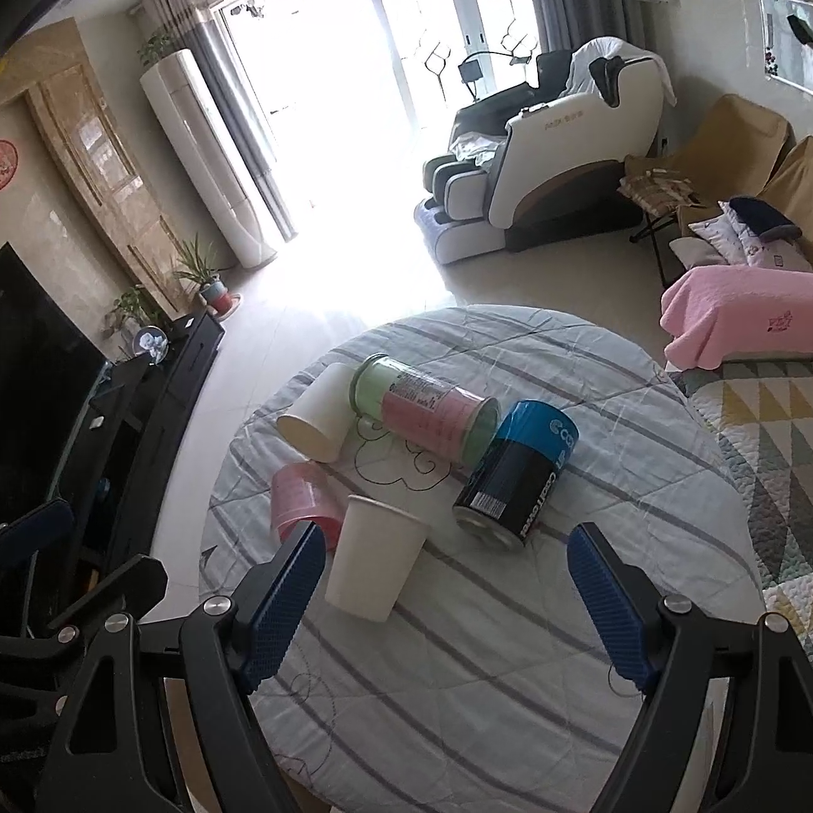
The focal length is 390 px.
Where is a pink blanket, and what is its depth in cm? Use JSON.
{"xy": [720, 311], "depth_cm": 59.5}
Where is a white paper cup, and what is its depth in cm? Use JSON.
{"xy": [380, 543], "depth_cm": 26.8}
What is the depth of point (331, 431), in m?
0.35
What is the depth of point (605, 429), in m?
0.34
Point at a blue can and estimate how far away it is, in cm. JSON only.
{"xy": [498, 506], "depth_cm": 26.4}
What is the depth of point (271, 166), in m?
1.95
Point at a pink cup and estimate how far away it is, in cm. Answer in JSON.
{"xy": [300, 489], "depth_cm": 31.0}
